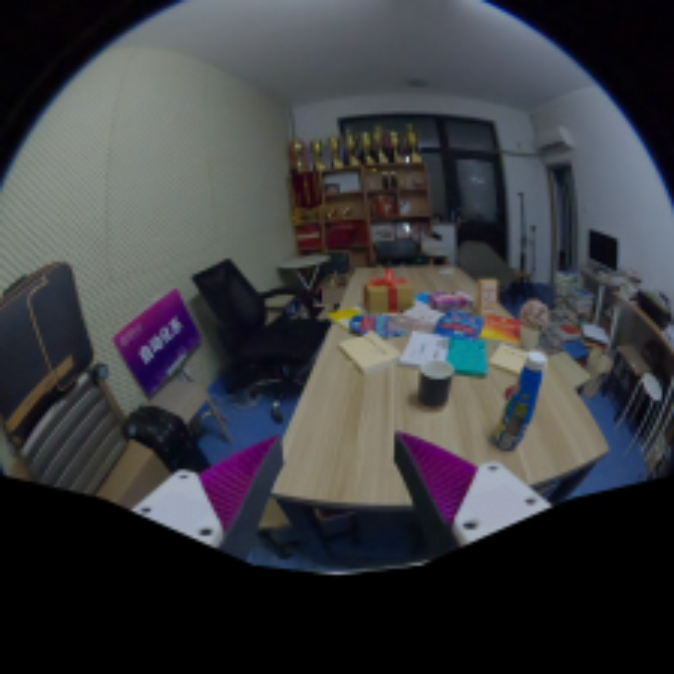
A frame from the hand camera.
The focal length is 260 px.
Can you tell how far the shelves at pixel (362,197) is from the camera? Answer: 313.0cm
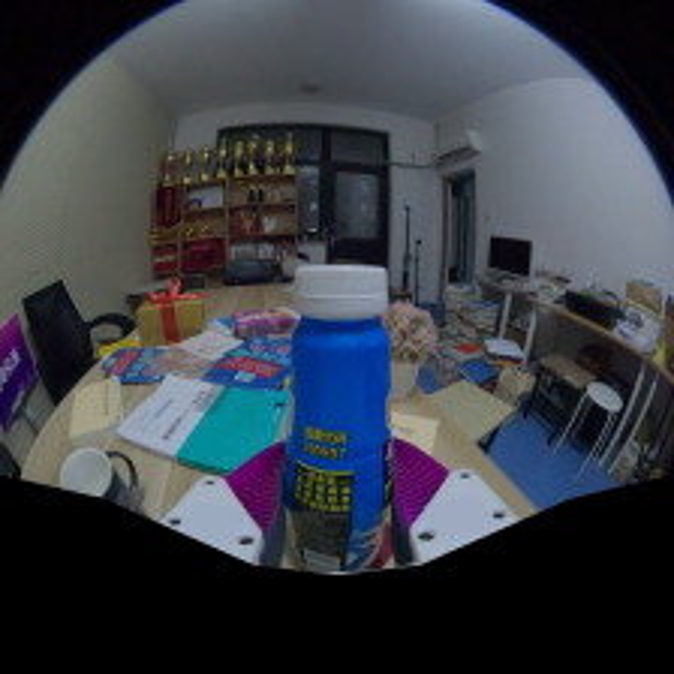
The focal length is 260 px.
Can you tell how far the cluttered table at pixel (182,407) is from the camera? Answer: 36.8cm
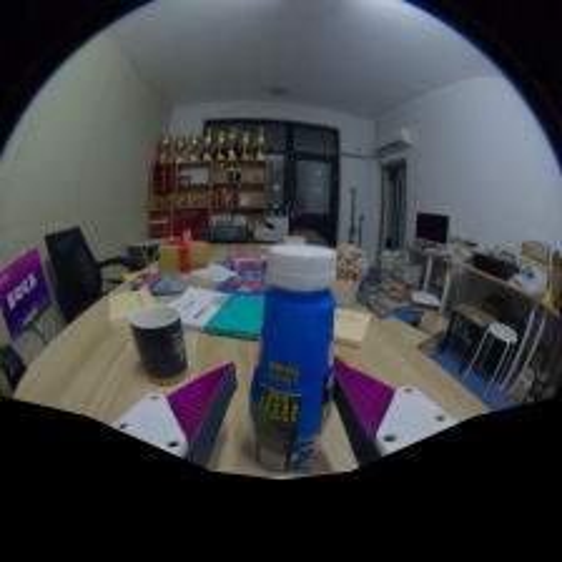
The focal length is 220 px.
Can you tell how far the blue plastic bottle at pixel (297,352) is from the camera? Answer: 11.5cm
